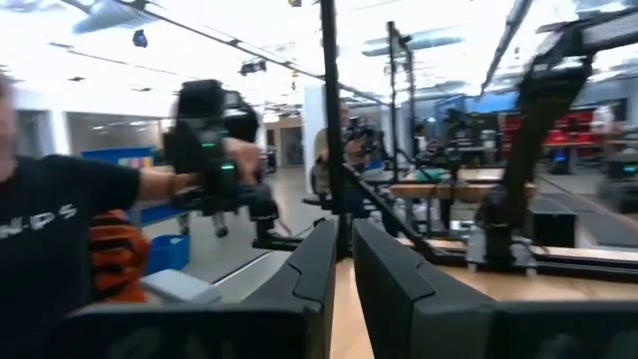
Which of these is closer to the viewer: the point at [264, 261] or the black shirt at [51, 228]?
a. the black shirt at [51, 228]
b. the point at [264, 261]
a. the black shirt at [51, 228]

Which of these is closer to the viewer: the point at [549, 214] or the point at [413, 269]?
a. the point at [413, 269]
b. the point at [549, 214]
a. the point at [413, 269]

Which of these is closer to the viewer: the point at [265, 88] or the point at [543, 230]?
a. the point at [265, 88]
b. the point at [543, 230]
b. the point at [543, 230]

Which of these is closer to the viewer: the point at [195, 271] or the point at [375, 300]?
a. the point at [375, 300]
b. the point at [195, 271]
a. the point at [375, 300]

